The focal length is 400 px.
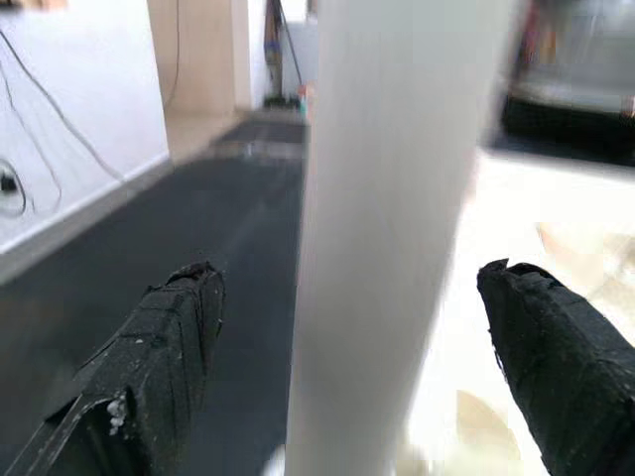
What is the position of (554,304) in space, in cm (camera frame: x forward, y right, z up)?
(7.8, 4.6, -1.4)

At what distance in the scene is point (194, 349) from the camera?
0.267 ft

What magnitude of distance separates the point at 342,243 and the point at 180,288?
1.43 inches

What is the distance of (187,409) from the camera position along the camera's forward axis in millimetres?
76

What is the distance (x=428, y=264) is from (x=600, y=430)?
0.122 ft

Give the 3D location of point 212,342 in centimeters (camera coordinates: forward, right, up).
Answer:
(9.4, -2.5, -2.5)

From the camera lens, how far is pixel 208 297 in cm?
9.3

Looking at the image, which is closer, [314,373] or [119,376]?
[119,376]

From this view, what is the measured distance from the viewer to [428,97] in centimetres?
6.5

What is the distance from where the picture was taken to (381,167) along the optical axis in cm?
7.1

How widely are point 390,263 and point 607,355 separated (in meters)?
0.038

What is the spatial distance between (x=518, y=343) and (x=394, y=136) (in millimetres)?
52

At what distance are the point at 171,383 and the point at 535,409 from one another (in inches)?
2.74

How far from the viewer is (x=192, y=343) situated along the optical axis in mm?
80

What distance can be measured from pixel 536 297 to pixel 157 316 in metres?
0.074

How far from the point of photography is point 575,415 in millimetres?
67

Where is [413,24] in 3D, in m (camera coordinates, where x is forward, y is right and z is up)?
(0.061, 0.015, 0.032)

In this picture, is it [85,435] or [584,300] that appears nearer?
[85,435]

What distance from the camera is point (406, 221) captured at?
7.5 cm

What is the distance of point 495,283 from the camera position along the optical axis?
0.311 ft
